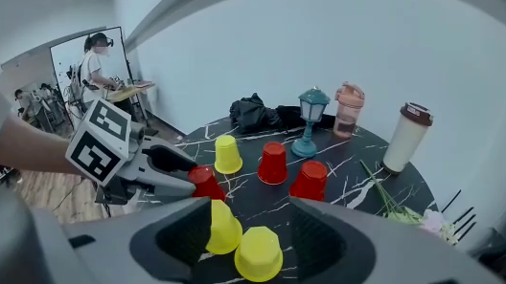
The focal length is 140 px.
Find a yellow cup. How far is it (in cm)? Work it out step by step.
Location: (227, 155)
Opposite edges: (228, 135), (228, 173)
Size in pixels = 173 - 135 = 38 px
True size ≈ 9.6 cm
Distance from the camera = focal length · true size / size in pixels = 140 · 9.6 / 38 = 35.4 cm
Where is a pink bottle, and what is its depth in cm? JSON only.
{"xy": [351, 98], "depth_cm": 40.4}
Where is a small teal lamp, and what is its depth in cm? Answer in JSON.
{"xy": [312, 100], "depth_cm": 31.6}
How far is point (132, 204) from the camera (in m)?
0.280
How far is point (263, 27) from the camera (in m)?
0.642
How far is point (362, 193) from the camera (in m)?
0.267
